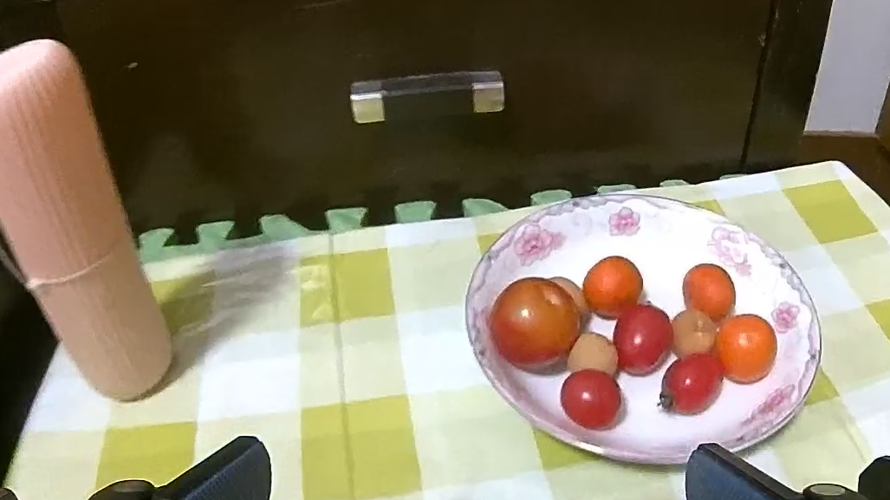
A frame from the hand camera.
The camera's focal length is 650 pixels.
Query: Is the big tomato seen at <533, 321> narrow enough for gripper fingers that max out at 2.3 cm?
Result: no
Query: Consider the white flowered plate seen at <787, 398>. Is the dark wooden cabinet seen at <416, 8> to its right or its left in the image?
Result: left
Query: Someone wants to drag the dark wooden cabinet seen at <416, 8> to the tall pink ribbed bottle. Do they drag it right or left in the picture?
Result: left
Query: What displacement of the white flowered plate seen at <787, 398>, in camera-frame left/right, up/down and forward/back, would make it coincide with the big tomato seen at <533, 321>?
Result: left by 12.1 cm, up by 3.7 cm and forward by 1.6 cm
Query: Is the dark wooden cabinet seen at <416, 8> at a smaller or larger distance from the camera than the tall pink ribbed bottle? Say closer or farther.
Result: farther
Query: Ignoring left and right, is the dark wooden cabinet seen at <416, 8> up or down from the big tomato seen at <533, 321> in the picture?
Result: up
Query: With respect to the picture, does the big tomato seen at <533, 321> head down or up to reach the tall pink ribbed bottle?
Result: up
